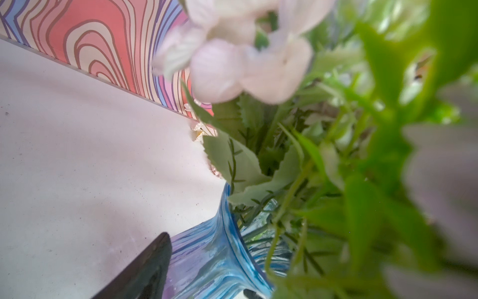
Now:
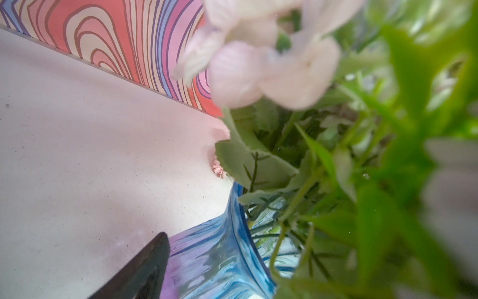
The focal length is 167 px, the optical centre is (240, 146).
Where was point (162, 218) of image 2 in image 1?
[155, 225]
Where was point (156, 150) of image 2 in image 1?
[151, 158]
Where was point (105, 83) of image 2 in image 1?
[102, 93]
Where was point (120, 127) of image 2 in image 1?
[116, 135]
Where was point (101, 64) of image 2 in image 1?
[99, 74]
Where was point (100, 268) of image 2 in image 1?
[93, 273]
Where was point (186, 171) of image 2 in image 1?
[180, 179]
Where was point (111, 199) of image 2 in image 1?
[105, 205]
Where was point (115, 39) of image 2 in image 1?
[113, 51]
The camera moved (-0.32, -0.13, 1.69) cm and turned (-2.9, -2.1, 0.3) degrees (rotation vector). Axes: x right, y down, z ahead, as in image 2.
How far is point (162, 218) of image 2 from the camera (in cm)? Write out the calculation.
Match in image 1: (155, 225)
Lens distortion: small, but non-square pixels can throw off triangulation
Estimated depth: about 28.4 cm
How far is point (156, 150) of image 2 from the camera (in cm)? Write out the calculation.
Match in image 1: (151, 158)
Lens distortion: small
Corrected for the turn = (151, 158) rotated by (2.9, 2.1, -0.3) degrees = (159, 150)
Disparity in x = 159 - 156 = 3 px, too small to triangulate
Estimated depth: about 35.8 cm
